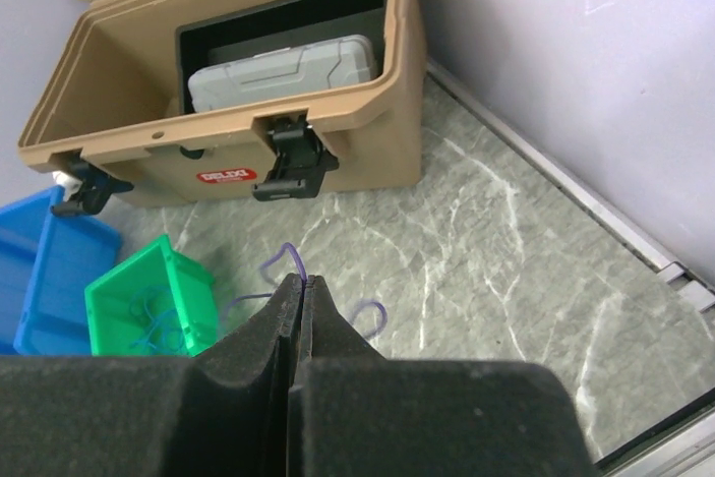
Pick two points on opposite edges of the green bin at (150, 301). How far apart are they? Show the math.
Real size ≈ 13.5 cm
Edge pixels: (87, 305), (211, 291)
Size in pixels = sqrt((211 - 87)^2 + (305 - 291)^2) = 125 px
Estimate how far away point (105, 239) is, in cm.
60.3
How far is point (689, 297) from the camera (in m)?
0.340
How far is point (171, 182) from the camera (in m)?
0.532
